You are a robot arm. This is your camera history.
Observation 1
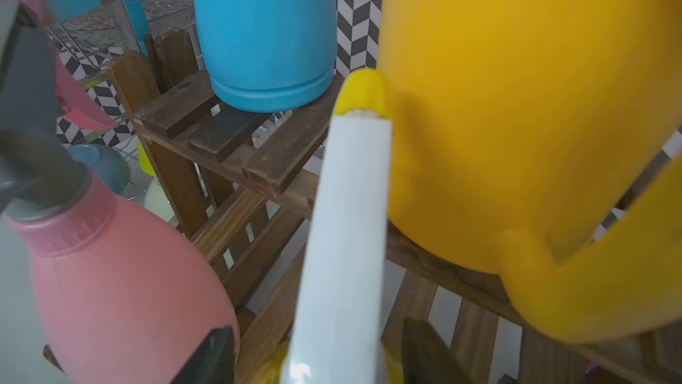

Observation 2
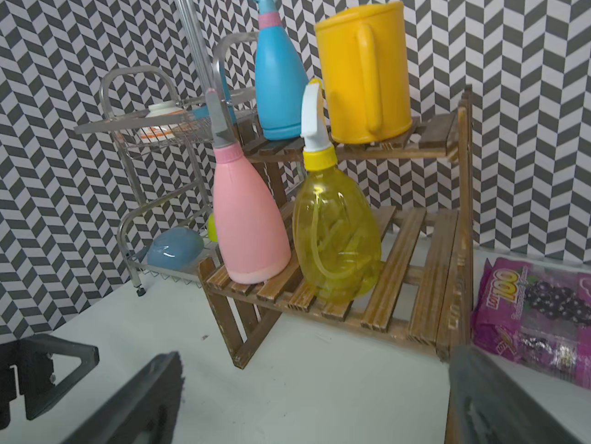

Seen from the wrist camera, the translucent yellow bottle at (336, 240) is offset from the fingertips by 35 millimetres right.
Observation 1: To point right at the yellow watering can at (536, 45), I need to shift 53 millimetres right and 74 millimetres up.
